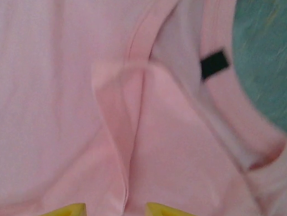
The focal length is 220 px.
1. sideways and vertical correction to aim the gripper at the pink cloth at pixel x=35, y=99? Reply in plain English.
It needs 7.9 cm left and 0.7 cm up.
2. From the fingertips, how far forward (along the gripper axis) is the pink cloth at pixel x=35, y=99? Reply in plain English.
Something like 13.7 cm.
